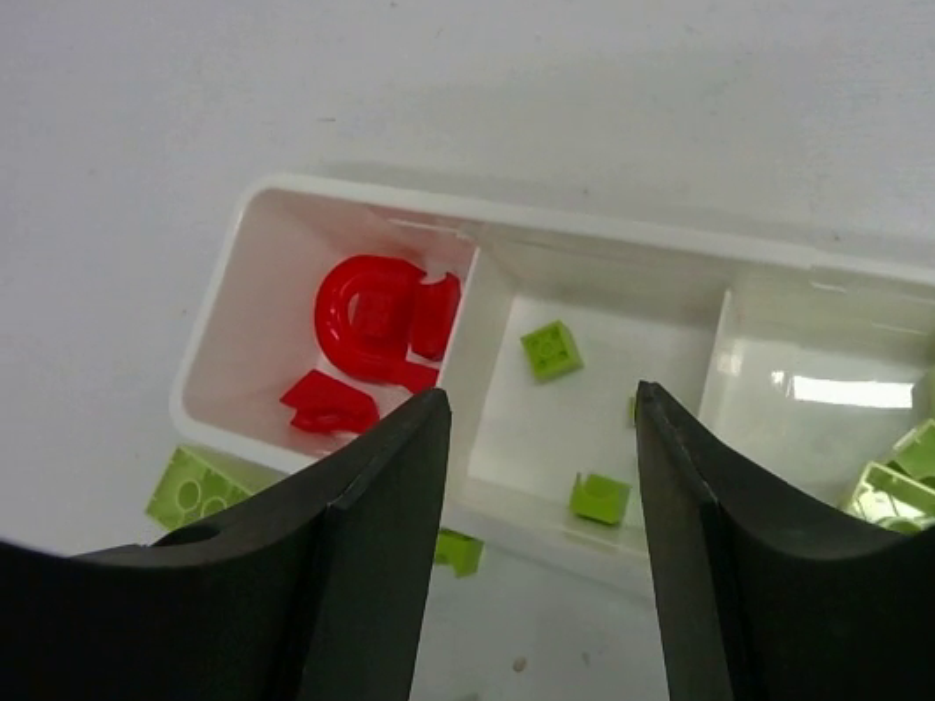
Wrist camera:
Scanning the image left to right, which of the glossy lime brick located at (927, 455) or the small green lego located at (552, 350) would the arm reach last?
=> The glossy lime brick
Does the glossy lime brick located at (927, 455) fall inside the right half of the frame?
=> Yes
